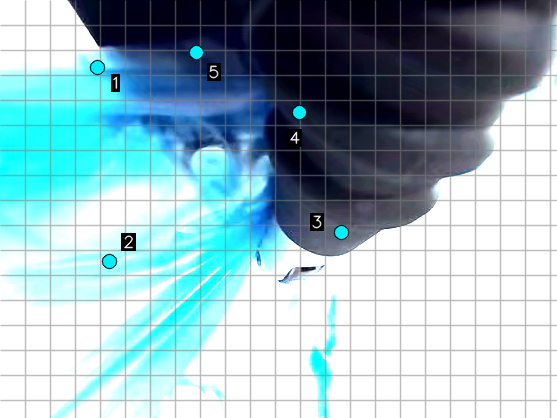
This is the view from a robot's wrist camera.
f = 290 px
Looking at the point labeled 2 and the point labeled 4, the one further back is the point labeled 2.
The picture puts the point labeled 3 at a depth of 11 centimetres.
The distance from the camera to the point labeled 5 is 11 centimetres.
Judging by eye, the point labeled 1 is 12 centimetres from the camera.
